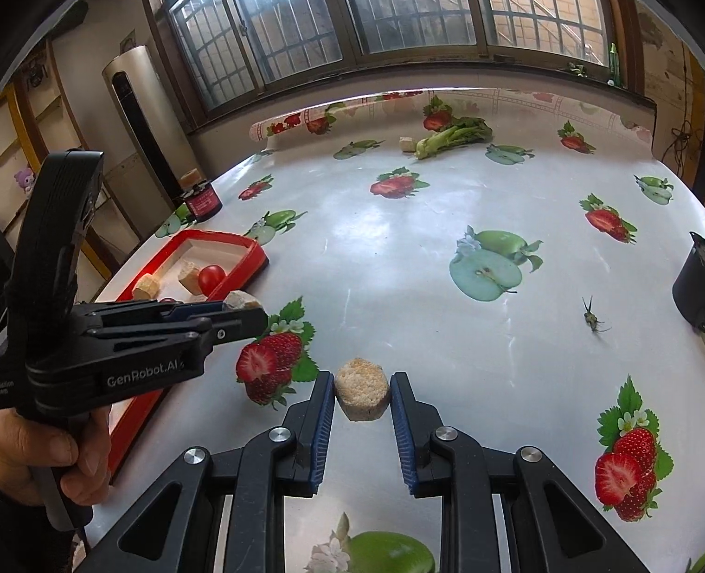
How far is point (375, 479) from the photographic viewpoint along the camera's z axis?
0.131 m

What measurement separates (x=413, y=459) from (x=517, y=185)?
1.100 feet

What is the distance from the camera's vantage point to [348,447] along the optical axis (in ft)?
0.485

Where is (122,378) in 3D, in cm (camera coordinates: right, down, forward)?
(-8.4, 3.1, 7.4)

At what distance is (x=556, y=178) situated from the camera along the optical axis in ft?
0.939

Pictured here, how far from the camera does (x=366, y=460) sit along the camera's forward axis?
0.140 meters

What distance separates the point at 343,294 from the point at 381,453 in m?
0.130

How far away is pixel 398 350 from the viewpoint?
0.608 ft

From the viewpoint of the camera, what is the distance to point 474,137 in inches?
15.45

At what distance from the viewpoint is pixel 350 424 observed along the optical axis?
0.158 meters

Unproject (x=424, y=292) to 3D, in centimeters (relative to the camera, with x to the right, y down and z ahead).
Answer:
(5.5, 0.4, 21.4)

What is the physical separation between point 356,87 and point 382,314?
1.333 m

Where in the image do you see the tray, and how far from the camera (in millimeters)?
[255,258], 270 millimeters

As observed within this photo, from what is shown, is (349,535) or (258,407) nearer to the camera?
(349,535)

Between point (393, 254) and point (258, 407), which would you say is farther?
point (393, 254)

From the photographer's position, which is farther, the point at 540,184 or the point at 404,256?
the point at 540,184

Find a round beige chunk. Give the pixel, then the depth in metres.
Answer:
(362, 394), 0.110 metres

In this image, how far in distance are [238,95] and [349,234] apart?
6.619 ft

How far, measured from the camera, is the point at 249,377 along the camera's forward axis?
0.200m
